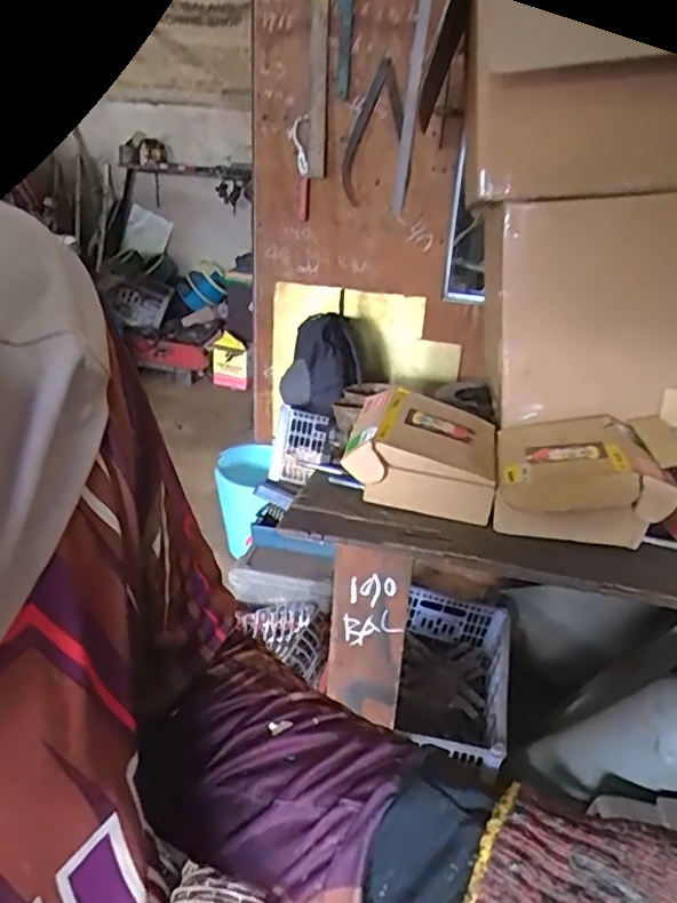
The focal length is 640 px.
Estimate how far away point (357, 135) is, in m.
1.644
